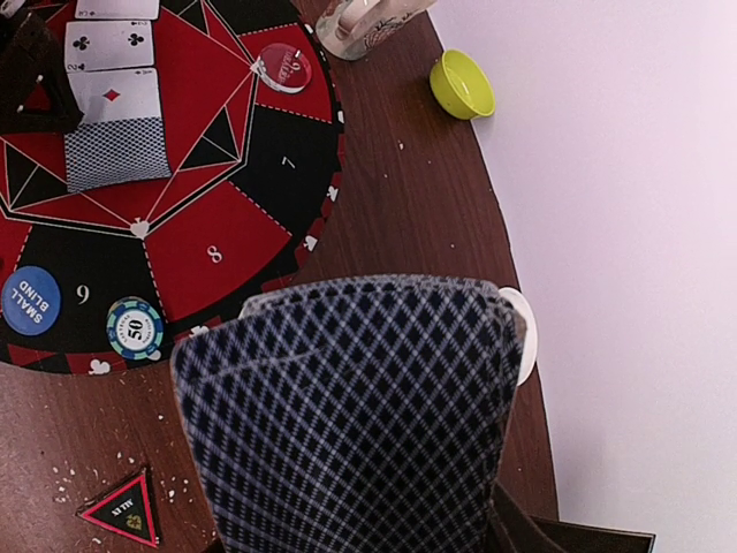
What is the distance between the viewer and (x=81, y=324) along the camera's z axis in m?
0.222

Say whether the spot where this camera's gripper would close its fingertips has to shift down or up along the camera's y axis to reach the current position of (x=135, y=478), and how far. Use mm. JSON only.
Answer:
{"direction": "down", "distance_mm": 92}

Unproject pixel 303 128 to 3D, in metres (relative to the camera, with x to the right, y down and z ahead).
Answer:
(-0.071, -0.146, 0.371)

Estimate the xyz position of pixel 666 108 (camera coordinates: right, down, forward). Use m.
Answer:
(0.366, -0.206, 0.365)

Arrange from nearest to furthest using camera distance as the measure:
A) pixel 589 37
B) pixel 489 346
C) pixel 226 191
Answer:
1. pixel 489 346
2. pixel 226 191
3. pixel 589 37

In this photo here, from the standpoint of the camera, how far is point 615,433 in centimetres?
47.8

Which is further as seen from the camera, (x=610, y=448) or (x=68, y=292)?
(x=610, y=448)

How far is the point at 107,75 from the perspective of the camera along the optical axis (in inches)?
9.88

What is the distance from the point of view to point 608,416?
48.5cm

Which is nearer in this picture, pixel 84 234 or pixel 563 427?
pixel 84 234

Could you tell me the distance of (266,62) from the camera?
13.73 inches

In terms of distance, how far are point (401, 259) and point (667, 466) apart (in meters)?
0.500

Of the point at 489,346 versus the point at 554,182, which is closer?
the point at 489,346

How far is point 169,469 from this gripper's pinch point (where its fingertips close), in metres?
0.235

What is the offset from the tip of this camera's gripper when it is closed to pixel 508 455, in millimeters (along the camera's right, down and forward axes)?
(186, 199, 391)

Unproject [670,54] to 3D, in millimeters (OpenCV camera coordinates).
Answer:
(373, -275, 338)

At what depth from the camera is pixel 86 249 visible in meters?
0.233

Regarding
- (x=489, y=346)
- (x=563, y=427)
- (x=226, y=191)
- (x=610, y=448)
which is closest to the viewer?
(x=489, y=346)

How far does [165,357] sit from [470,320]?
0.863 ft

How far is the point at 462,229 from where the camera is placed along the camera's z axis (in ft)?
1.635

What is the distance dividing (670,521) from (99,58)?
924mm

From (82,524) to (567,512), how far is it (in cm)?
70.0

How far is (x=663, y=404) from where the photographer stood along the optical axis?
1.376 feet

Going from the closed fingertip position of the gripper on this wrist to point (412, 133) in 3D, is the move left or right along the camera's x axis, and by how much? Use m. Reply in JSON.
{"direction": "right", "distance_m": 0.048}

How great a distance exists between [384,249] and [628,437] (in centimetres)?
45.8

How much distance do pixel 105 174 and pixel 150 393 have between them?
17.0 cm

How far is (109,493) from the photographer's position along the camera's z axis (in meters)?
0.204
